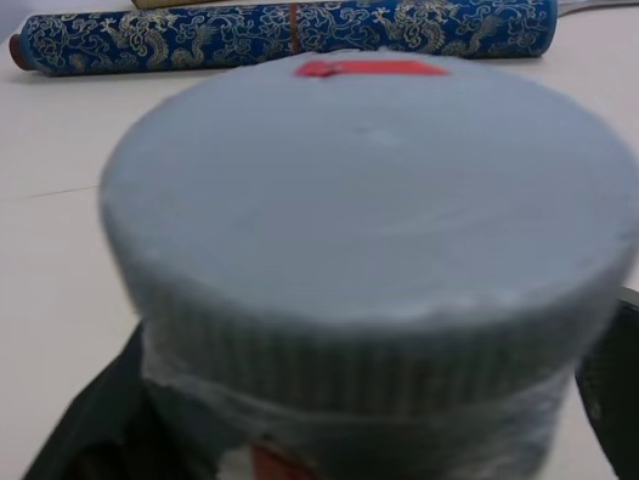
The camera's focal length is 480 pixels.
- Please tell me the depth of the spot at x=414, y=10 as seen from the camera.
- 32.9 centimeters or so.
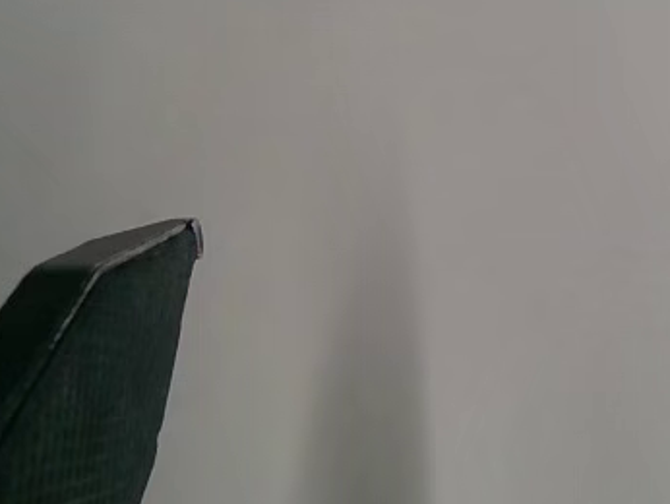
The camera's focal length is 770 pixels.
- Please tell me the depth of the spot at x=339, y=249 as seen from the camera.
- 18.9 centimeters or so.
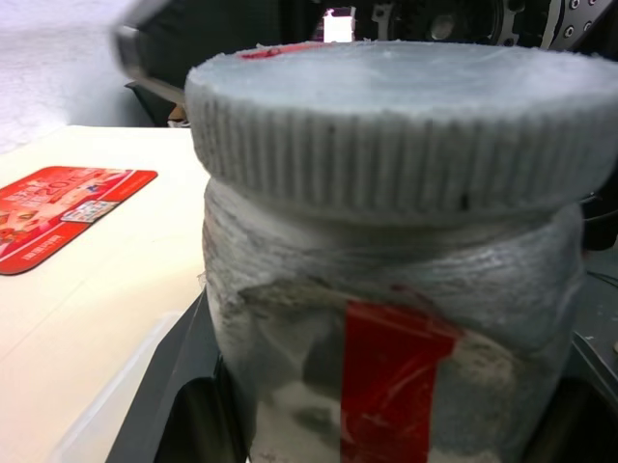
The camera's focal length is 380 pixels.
- Please tell me the depth of the spot at x=28, y=328 as seen from the camera.
- 31.6 centimeters or so.
